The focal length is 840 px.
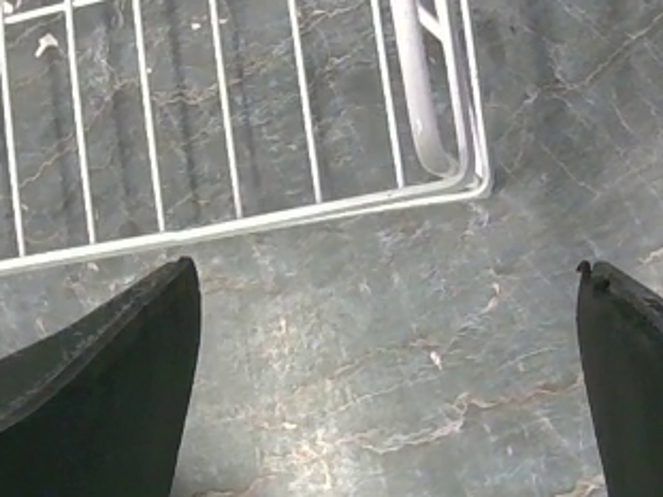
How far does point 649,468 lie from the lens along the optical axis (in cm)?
10.7

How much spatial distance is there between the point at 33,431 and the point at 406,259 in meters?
0.220

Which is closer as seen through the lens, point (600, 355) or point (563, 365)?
point (600, 355)

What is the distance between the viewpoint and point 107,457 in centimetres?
10.5

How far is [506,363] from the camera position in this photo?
0.287 metres

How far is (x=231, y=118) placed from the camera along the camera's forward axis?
0.315 meters

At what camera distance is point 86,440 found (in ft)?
0.321

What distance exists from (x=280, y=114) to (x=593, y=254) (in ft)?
0.407

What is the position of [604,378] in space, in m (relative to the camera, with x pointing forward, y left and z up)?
(0.129, -0.043, -0.020)

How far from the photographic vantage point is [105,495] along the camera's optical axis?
0.105 m

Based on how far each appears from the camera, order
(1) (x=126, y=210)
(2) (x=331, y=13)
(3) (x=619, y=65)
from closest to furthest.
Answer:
(3) (x=619, y=65) < (2) (x=331, y=13) < (1) (x=126, y=210)

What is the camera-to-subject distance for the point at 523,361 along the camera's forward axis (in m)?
0.285

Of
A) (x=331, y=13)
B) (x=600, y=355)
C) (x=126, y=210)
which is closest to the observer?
(x=600, y=355)

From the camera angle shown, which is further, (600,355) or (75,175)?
(75,175)

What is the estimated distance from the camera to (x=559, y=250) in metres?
0.281

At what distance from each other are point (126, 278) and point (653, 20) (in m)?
0.215

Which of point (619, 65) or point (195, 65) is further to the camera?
point (195, 65)

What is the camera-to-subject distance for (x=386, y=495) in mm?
299

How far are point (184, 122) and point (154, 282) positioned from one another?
0.197m

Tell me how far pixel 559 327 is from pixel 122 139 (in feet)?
0.589

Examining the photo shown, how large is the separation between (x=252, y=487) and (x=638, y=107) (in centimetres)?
19.3

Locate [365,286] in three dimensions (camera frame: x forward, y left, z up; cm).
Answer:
(30.1, -1.3, -1.3)

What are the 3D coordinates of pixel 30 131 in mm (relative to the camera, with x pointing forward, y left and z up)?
(340, 120, 47)
